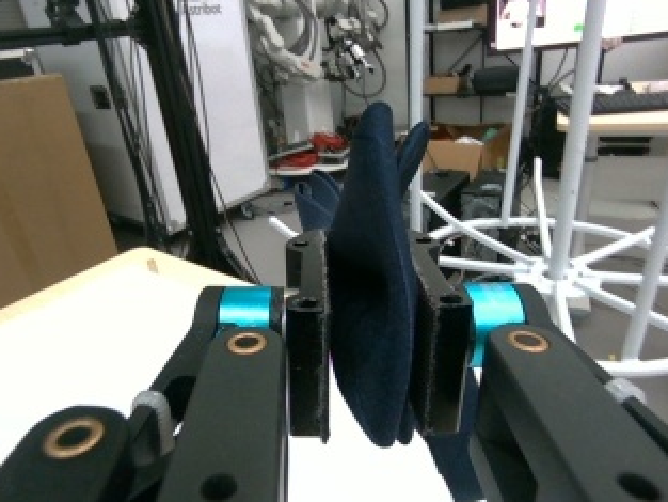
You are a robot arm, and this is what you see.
5m — is the spot at [278, 272] closer than that to the camera? Format: JSON
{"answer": true}

Need to know if the spot at [387, 485] is further from the camera than the spot at [120, 18]. Format: JSON
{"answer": false}

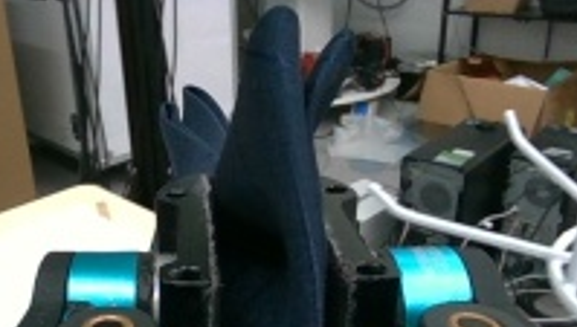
1m — is the spot at [13, 131] closer than that to the camera? Format: JSON
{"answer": false}

Need to know if the spot at [421, 131] is further from the camera than the spot at [181, 79]. Format: JSON
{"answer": true}

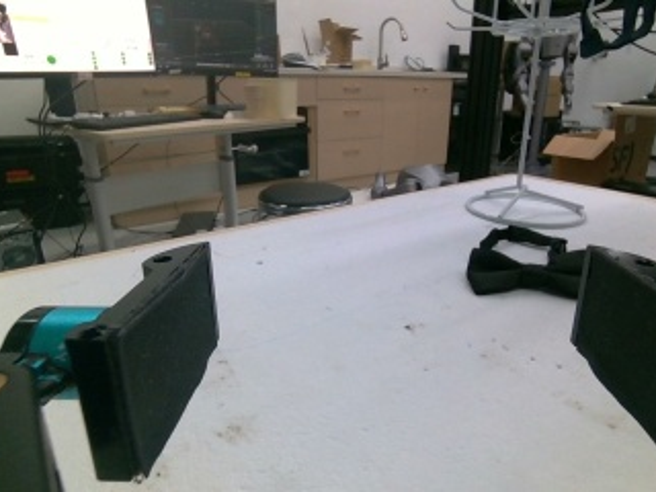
0.2m — is the spot at [642, 386] closer than that to the camera? Format: JSON
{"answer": true}

Need to know if the spot at [251, 277] is further from the camera than the spot at [247, 234]. Format: JSON
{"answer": false}

